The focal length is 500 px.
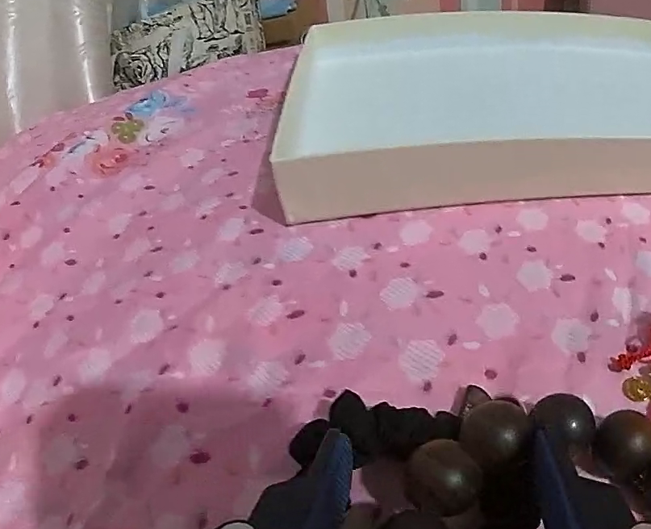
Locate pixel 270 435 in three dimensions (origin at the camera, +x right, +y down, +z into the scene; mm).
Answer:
(-18, 52, 147)

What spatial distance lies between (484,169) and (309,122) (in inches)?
5.36

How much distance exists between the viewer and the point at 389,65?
0.37 metres

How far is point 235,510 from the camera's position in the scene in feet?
0.42

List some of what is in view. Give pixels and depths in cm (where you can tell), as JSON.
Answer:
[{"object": "black scrunchie", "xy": [392, 423], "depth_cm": 12.9}, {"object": "empty white tray", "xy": [553, 177], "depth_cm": 20.2}, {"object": "patterned bag", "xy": [190, 40], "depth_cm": 64.7}, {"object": "dark wooden bead bracelet", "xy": [440, 500]}]

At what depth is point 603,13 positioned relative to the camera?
793mm

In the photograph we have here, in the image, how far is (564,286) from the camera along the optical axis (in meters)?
0.17

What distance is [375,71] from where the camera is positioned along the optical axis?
361 mm

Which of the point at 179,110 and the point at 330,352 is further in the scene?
the point at 179,110

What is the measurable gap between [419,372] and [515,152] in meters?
0.10

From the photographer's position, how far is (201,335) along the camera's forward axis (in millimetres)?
184

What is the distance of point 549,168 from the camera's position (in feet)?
0.65

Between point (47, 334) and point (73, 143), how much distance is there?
213mm

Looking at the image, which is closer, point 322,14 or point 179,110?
point 179,110

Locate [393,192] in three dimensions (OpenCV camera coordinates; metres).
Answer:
(0.029, -0.031, 0.213)

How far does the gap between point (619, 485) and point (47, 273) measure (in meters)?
0.27

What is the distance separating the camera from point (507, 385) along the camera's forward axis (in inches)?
5.64

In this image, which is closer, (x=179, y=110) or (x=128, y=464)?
(x=128, y=464)
